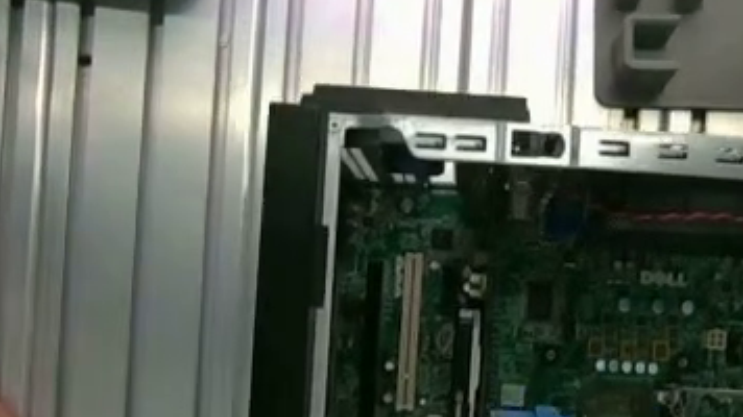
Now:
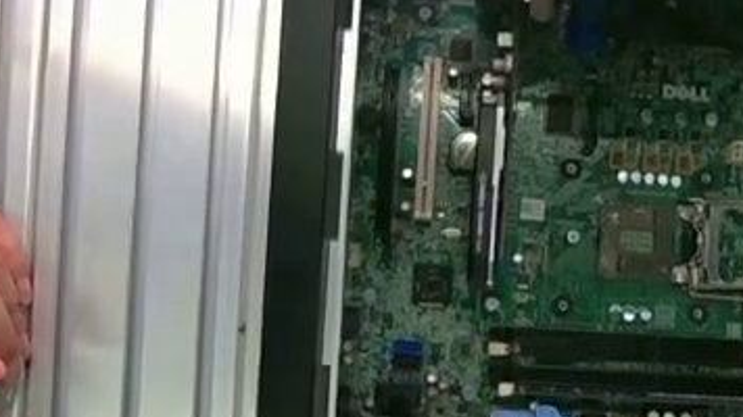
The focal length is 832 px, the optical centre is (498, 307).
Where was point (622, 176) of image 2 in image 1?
[600, 364]
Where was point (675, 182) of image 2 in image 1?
[652, 369]
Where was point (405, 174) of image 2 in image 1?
[388, 365]
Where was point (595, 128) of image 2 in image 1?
[574, 314]
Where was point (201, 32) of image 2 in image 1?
[191, 217]
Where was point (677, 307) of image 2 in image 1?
out of view
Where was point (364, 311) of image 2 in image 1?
out of view
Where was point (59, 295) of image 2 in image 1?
out of view
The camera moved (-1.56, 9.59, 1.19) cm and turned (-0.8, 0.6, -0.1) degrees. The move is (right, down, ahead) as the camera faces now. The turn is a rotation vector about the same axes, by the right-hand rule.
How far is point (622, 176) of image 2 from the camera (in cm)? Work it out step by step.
In image 1: (600, 364)
Lens distortion: small
Corrected for the turn = (600, 364) rotated by (0.8, -0.6, 0.1) degrees = (591, 352)
Parallax in y = 352 − 176 = 176 px
Pixels from centre = 352 − 307 = 45 px
Depth = (focal length × move down − pixels from centre × move ahead) / parallax = (832 × 9.59 − 45 × 1.19) / 176 = (7978.88 − 53.55) / 176 = 7925.33 / 176 = 45.0 cm
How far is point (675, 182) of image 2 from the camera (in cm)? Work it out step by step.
In image 1: (652, 369)
Lens distortion: small
Corrected for the turn = (652, 369) rotated by (0.8, -0.6, 0.1) degrees = (643, 357)
Parallax in y = 357 − 182 = 175 px
Pixels from centre = 357 − 307 = 50 px
Depth = (focal length × move down − pixels from centre × move ahead) / parallax = (832 × 9.59 − 50 × 1.19) / 175 = (7978.88 − 59.5) / 175 = 7919.38 / 175 = 45.3 cm
